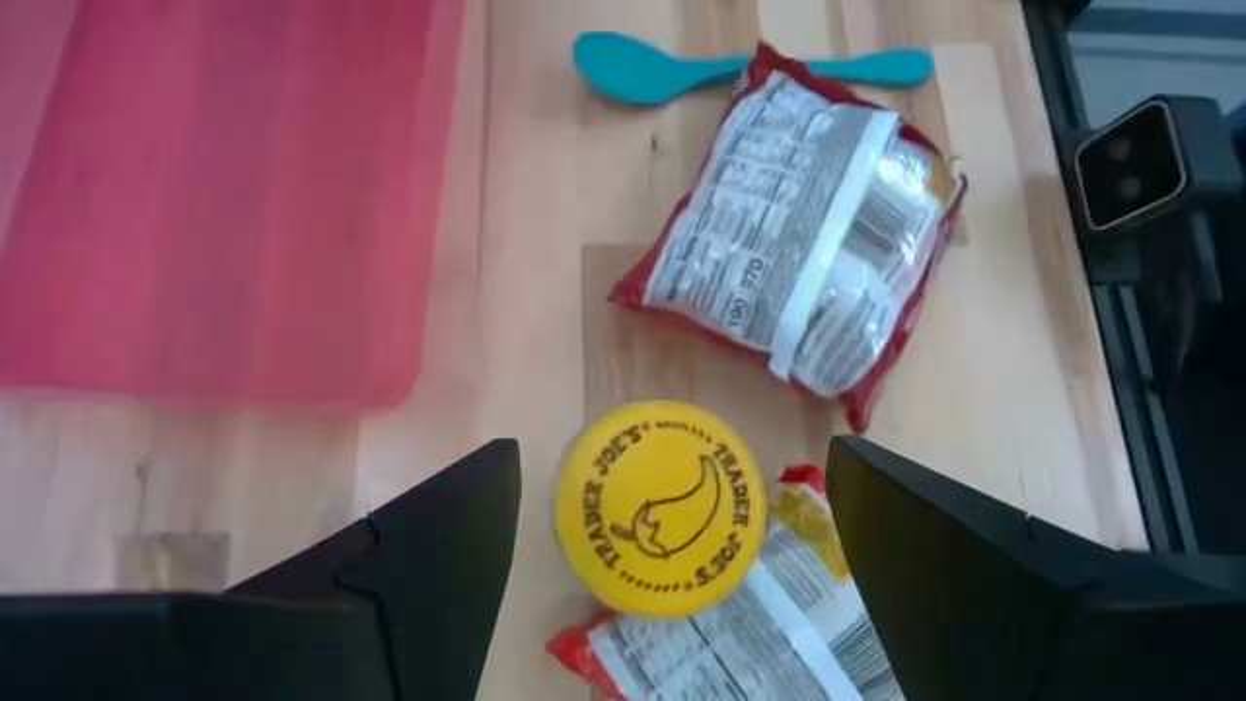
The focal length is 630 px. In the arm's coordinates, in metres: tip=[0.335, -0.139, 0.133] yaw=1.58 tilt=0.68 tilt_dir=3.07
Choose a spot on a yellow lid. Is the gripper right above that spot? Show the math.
Yellow lid: pixel (662, 509)
Going straight down, the gripper lands at: (665, 489)
Offset right in the picture ≈ 0.000 m
Offset up in the picture ≈ -0.004 m
Picture right, in the arm's axes = (cos(yaw), sin(yaw)) = (cos(1.58), sin(1.58)) = (-0.009, 1.000)
Picture up, in the arm's axes = (-sin(yaw), cos(yaw)) = (-1.000, -0.009)
Move = offset right × picture right + offset up × picture up = 0.000 × (-0.009, 1.000) + (-0.004) × (-1.000, -0.009) = (0.004, 0.000) m
Target = tip + move = (0.335, -0.139) + (0.004, 0.000) = (0.339, -0.139) m
Distance to move = √(0.004² + 0.000²) = 0.004 m
Lined up (within 0.02 m)? 0.004 < 0.02, so yes
